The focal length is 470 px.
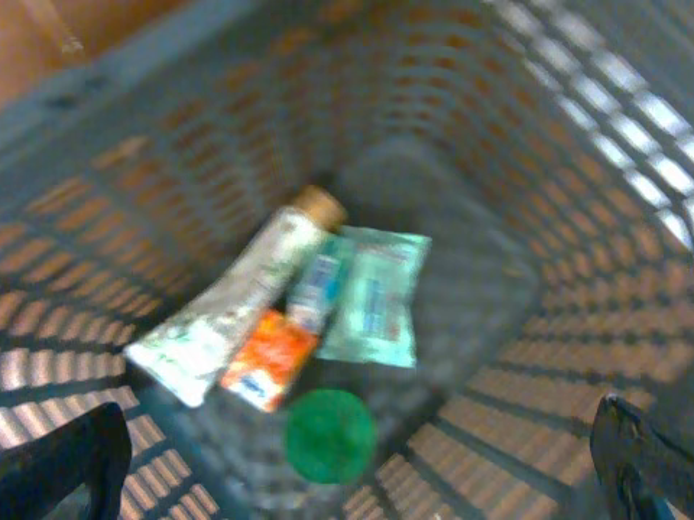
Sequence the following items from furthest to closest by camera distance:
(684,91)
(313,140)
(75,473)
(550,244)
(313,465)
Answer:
(550,244), (313,140), (313,465), (684,91), (75,473)

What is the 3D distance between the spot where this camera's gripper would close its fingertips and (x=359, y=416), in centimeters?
25.5

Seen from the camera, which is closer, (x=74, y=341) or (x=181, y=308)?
(x=74, y=341)

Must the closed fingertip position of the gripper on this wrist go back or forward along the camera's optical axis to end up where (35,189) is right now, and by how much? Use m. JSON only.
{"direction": "forward", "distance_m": 0.122}

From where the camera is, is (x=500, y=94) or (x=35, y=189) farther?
(x=500, y=94)

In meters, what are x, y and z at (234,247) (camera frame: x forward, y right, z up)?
(0.433, -0.102, 0.011)

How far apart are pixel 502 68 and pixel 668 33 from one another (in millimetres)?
114

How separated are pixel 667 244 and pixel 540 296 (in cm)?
15.1

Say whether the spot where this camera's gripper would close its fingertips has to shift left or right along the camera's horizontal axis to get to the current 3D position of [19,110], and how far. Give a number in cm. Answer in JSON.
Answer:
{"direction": "left", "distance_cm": 14.1}

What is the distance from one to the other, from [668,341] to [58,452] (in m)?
0.277

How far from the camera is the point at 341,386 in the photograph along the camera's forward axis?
425mm

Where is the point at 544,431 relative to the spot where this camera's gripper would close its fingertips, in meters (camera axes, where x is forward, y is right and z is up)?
(0.169, 0.111, -0.064)

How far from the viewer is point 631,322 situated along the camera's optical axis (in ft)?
0.959

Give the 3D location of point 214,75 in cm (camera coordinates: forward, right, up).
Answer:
(24.0, -6.7, 9.3)

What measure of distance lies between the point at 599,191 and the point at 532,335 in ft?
0.447

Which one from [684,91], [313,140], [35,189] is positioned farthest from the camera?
[313,140]

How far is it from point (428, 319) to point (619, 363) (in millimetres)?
196

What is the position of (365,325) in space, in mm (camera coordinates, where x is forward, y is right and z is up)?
(406, 16, -57)

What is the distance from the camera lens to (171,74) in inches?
8.65

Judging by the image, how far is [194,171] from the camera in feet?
0.966

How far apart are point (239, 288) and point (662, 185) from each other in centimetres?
32.4

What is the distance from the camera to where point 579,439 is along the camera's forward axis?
0.231 m

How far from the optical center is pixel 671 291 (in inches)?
11.14

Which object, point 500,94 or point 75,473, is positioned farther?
point 500,94

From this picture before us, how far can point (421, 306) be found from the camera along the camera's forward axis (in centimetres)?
44.5

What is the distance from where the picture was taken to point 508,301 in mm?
449

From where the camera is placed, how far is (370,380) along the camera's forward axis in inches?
16.85
